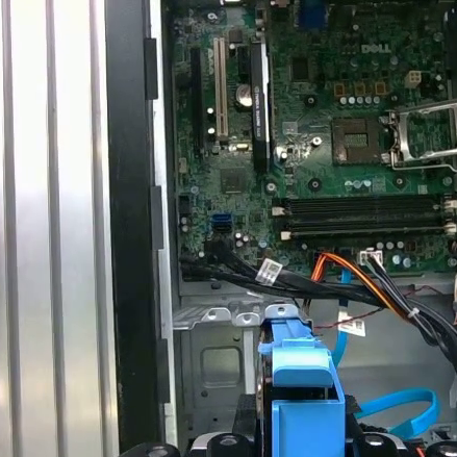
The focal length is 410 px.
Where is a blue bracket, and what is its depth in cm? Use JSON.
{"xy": [307, 426], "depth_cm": 11.6}
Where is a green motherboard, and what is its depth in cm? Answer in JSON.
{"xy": [294, 193], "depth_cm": 36.1}
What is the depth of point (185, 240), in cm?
35.3
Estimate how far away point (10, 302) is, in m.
0.37
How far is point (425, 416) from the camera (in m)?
0.20
